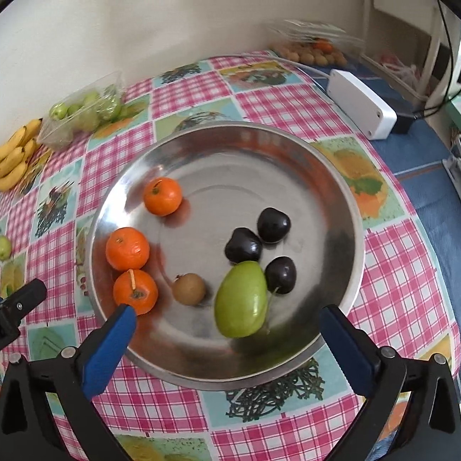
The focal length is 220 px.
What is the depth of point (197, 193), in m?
0.212
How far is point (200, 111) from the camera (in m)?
0.260
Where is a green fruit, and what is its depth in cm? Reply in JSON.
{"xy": [240, 309], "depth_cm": 13.6}
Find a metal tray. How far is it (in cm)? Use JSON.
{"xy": [234, 170], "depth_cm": 21.3}
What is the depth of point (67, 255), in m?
0.216
